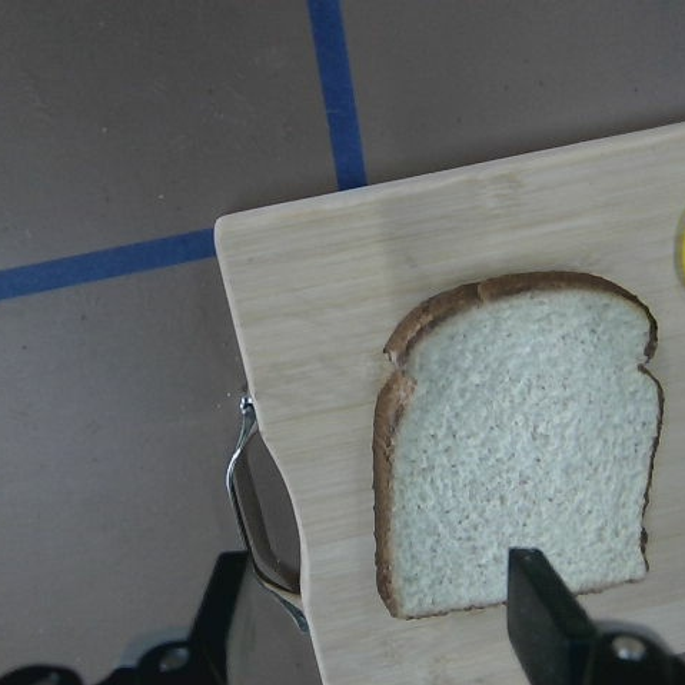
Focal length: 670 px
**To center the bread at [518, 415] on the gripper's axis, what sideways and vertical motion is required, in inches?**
right by 2.2; up by 0.9

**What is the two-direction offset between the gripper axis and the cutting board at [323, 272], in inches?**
left by 0.5; up by 2.9

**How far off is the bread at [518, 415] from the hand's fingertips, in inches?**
3.9

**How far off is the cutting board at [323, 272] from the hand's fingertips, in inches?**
4.0

